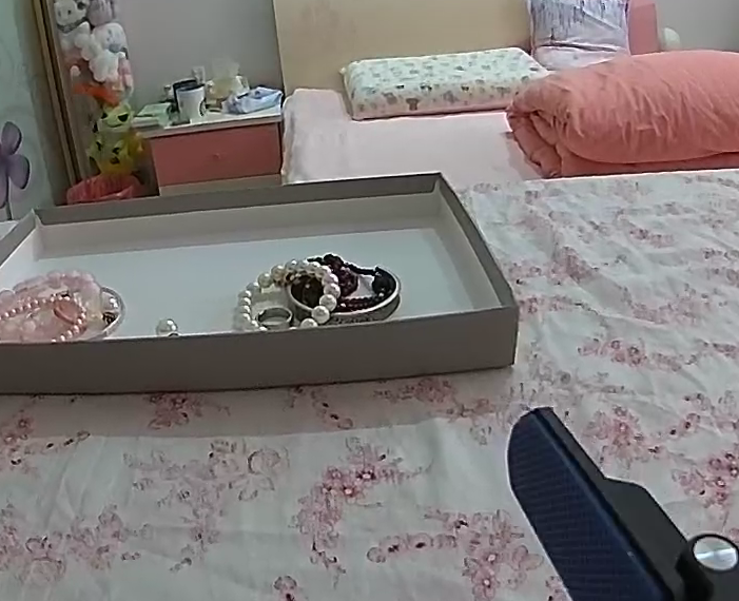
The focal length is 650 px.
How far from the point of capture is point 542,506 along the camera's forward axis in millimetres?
104

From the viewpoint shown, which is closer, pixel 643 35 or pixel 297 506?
pixel 297 506

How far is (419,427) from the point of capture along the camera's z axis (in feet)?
0.970

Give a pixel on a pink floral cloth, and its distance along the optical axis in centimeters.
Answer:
[716, 307], 36.1 centimeters

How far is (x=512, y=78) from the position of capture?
6.392 ft

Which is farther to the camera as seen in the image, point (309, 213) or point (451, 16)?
point (451, 16)

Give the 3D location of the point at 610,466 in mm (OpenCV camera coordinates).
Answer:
(106, 72, 261)

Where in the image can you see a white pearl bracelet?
(294, 286)

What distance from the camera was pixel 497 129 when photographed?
1.798 metres

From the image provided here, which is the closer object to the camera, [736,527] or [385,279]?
[736,527]

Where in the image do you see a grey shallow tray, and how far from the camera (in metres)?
[210, 365], 0.312 metres

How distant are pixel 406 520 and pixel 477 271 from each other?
0.614ft

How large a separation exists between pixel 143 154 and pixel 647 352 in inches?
85.42

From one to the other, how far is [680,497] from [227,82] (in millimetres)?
2259

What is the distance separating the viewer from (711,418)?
27.9cm

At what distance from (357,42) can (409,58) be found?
0.212 metres

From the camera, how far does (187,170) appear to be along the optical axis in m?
2.136

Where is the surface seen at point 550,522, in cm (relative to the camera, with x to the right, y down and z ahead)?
(3.1, 3.7, 10.1)

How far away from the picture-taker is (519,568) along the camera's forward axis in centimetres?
22.0

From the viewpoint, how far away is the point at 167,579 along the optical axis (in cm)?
21.9
